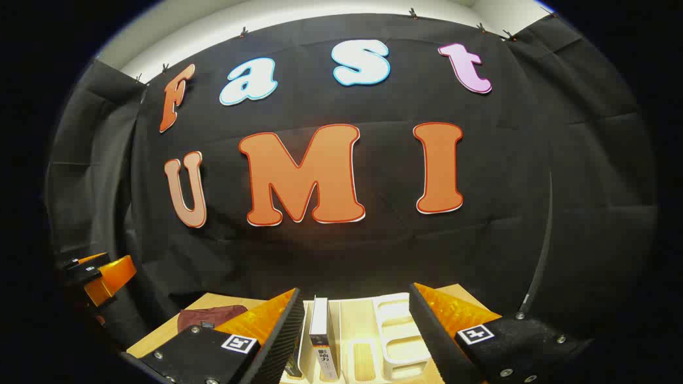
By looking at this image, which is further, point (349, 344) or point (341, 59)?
point (341, 59)

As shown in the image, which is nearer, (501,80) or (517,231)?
(501,80)

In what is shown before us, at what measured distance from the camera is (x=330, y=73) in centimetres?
51.4

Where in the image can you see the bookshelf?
(394, 338)

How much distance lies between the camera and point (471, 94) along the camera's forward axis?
0.50 m

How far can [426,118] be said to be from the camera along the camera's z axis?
0.52m

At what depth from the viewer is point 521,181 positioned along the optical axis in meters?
0.54

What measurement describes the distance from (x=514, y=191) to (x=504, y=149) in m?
0.17

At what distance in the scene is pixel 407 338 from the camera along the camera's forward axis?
0.976 ft

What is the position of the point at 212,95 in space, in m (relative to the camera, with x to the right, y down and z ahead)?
(-0.435, -0.373, 0.533)

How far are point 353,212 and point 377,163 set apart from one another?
6.49 inches

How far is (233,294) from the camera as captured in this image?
2.275 feet

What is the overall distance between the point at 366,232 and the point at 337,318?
28.7 cm

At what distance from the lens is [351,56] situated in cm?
50.9

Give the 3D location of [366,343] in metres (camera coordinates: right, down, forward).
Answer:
(0.065, 0.458, 0.417)

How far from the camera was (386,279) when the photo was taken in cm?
63.8

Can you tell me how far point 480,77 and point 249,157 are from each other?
81.3 centimetres

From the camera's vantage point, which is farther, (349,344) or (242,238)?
(242,238)
